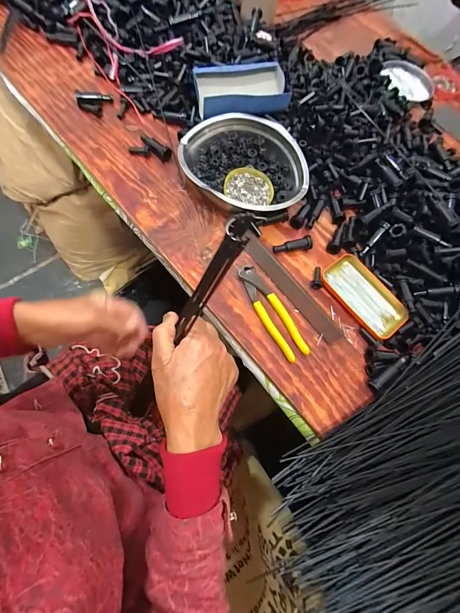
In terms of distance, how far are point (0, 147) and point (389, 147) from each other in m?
1.084

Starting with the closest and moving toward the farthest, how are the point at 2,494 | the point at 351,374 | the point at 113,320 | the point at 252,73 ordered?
the point at 2,494
the point at 113,320
the point at 351,374
the point at 252,73

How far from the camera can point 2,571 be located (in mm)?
161

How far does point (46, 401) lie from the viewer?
47.7 cm

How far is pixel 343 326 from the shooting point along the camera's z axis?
0.495 meters

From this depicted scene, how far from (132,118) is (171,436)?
60.7 centimetres

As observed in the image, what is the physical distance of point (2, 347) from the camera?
36.3 centimetres

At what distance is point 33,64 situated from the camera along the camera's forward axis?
625mm

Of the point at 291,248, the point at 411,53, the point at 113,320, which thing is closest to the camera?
the point at 113,320

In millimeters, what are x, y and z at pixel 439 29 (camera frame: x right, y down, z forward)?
(1046, -1378, 1572)

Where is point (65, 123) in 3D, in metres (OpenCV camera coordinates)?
(-0.311, -0.345, 0.585)

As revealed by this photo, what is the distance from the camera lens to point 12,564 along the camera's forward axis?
0.165 meters

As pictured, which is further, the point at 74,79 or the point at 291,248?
the point at 74,79

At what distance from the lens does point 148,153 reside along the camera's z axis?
1.859 feet

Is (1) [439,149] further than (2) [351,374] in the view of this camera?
Yes

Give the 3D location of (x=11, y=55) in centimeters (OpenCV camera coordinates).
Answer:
(-44.4, -51.1, 63.0)

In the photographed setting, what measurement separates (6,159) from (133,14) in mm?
609

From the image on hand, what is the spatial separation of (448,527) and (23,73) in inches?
40.49

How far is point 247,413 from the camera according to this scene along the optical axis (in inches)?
46.14

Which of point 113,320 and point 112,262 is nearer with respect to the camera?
point 113,320

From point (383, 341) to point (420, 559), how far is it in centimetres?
28.0

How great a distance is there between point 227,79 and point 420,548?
31.54 inches

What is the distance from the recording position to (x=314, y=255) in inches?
21.37
